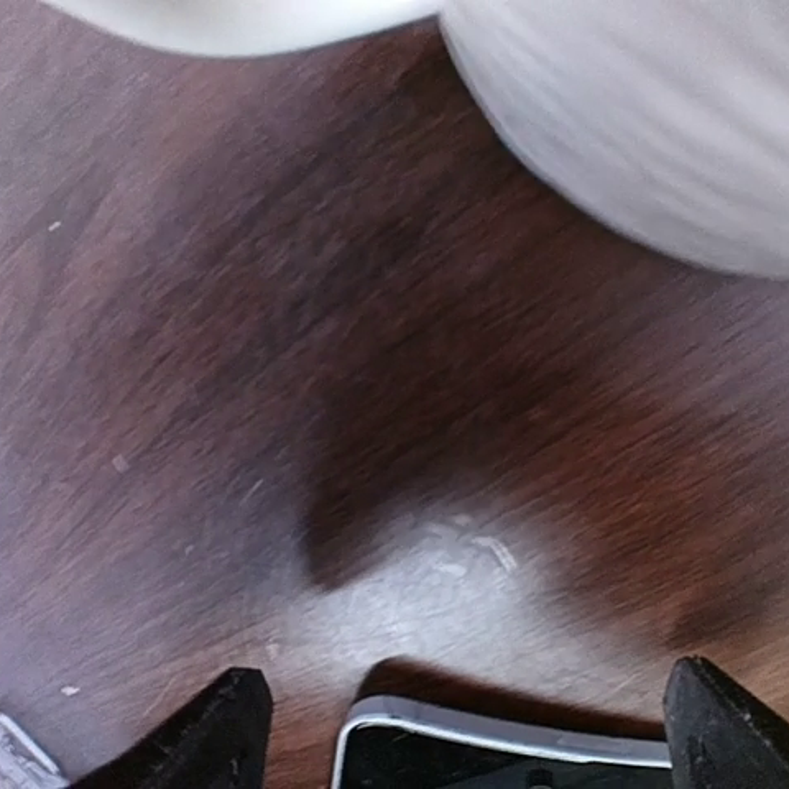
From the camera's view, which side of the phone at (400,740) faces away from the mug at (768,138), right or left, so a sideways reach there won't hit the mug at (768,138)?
left
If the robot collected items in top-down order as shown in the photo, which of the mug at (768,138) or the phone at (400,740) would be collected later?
the phone
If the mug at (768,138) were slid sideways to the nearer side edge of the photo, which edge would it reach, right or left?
right
